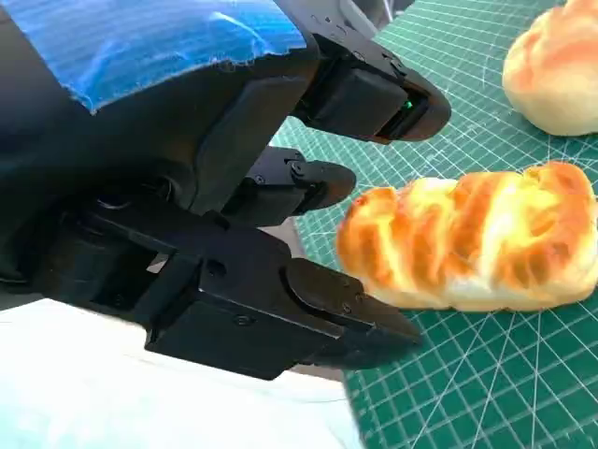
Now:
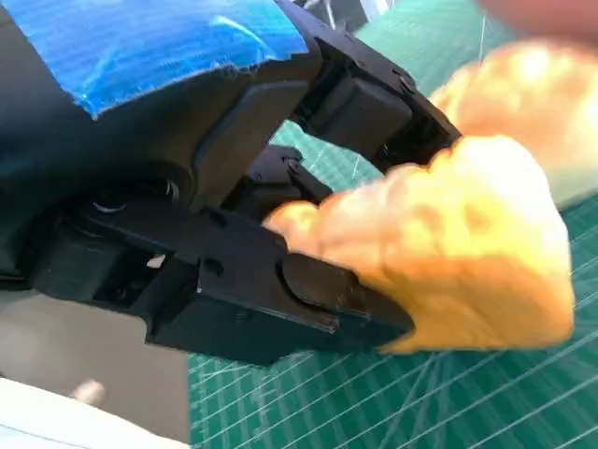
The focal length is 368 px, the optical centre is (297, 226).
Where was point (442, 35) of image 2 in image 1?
out of view
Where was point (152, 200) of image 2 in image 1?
on the gripper
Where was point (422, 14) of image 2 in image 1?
out of view
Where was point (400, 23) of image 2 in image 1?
out of view
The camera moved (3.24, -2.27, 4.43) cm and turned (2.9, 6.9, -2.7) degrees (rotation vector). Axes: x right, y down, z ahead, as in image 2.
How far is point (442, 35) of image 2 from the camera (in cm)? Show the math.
Same point in image 1: out of view, so can't triangulate
Estimated depth ≈ 29.7 cm
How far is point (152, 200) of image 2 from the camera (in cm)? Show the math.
Same point in image 1: it moves with the camera, so can't triangulate
Estimated depth ≈ 6.6 cm
